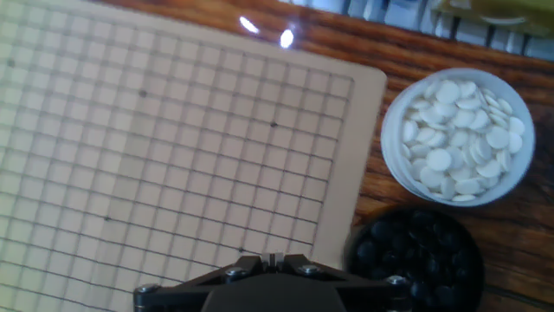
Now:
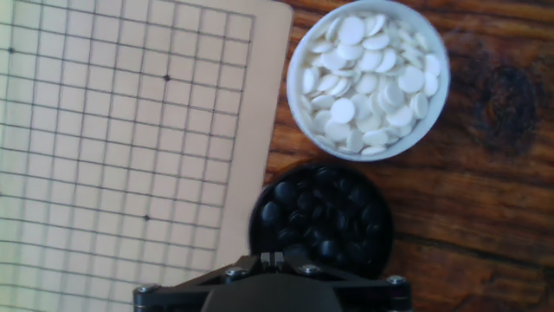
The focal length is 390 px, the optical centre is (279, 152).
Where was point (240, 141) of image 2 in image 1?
[332, 184]
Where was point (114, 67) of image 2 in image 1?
[229, 112]
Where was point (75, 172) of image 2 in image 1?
[181, 202]
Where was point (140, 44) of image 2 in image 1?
[254, 95]
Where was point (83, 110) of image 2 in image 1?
[197, 147]
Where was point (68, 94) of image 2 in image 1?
[186, 133]
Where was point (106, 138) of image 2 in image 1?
[214, 173]
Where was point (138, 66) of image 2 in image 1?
[249, 113]
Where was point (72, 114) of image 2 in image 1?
[186, 150]
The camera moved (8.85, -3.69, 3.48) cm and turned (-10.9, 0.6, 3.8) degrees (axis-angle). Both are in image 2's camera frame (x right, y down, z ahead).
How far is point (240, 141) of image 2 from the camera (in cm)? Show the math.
Match in image 1: (332, 184)
Lens distortion: small
Without the rotation = (332, 184) rotated by (10.9, -0.6, -3.8) degrees = (328, 106)
Disparity in x = 328 − 240 = 88 px
Pixels from centre = 328 − 279 = 49 px
Depth = (focal length × move right − pixels from centre × move ahead) ÷ disparity = (390 × 8.85 − 49 × 3.48) ÷ 88 = (3451.5 − 170.52) ÷ 88 = 3280.98 ÷ 88 = 37.3 cm
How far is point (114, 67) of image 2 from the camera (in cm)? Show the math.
Match in image 1: (229, 112)
Lens distortion: small
Without the rotation = (229, 112) rotated by (10.9, -0.6, -3.8) degrees = (218, 38)
Disparity in x = 218 − 114 = 104 px
Pixels from centre = 218 − 279 = -61 px
Depth = (focal length × move right − pixels from centre × move ahead) ÷ disparity = (390 × 8.85 − (-61) × 3.48) ÷ 104 = (3451.5 − (-212.28)) ÷ 104 = 3663.78 ÷ 104 = 35.2 cm
